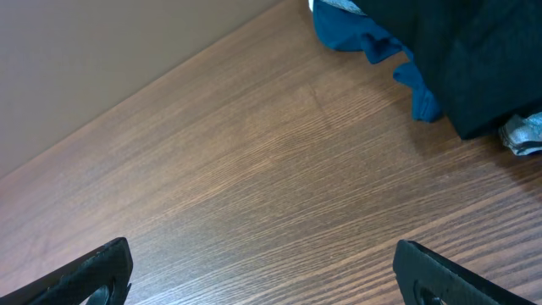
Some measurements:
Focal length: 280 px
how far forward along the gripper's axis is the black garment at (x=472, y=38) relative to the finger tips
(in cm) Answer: Approx. 13.5 centimetres.
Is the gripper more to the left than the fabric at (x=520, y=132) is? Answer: yes
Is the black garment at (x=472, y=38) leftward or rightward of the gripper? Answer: I'm going with right.
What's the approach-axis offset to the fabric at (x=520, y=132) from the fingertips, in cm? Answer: Looks like 9.8 centimetres.
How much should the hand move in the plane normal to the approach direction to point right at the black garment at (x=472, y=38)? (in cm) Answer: It's 14.2 centimetres to the right and 6.4 centimetres up.
